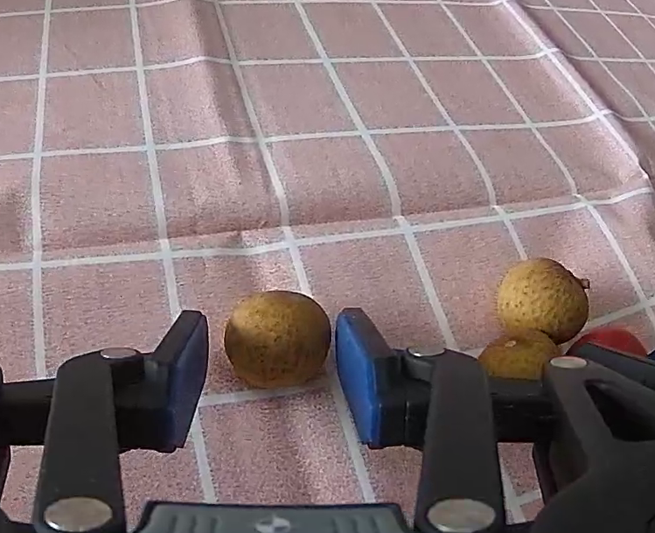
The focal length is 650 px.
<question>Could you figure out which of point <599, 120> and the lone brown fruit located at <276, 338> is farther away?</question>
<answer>point <599, 120></answer>
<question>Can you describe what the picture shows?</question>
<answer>A black gripper with blue-padded fingers is positioned around a round brown fruit on a pink cloth with white grid lines, with two more brown fruits and a red object at the right.</answer>
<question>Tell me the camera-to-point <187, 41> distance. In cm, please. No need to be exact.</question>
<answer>25 cm</answer>
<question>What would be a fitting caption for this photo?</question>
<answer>A robotic gripper closes in on a small round brown fruit on a checked cloth.</answer>
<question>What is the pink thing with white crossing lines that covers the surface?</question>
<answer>A checked cloth</answer>
